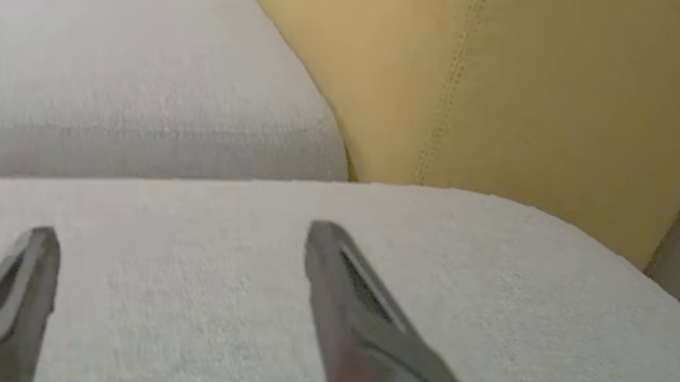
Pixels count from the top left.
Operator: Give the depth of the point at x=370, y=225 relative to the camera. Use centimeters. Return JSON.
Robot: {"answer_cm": 37.9}
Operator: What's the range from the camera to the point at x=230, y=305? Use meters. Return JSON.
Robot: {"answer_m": 0.275}
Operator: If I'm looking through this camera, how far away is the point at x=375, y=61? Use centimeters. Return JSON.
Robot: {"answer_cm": 61.2}
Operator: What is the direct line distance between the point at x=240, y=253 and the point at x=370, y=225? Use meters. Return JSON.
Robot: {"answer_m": 0.093}
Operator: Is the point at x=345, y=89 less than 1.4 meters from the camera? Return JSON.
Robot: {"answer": true}
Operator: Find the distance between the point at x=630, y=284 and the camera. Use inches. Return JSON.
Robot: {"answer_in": 15.9}
